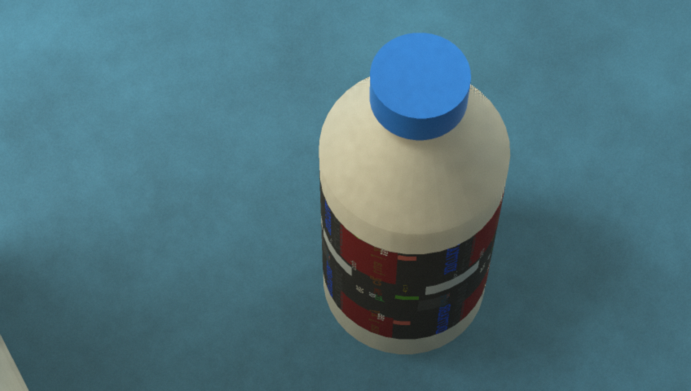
> How far is the bottle at pixel [411, 197] from where the picture was taken?
471 millimeters
> Give me the range from the camera to the spot at pixel [446, 203].
473 millimeters
> Between the spot at pixel [446, 203] and the bottle at pixel [411, 197], what's the distance?
11 millimeters
> Is the spot at pixel [401, 105] more in the foreground than the spot at pixel [30, 208]? Reply YES or NO.
YES
> From this vantage point, how far off is the spot at pixel [481, 240]?
505 millimeters
> Find the depth of the spot at pixel [423, 31].
635 millimeters
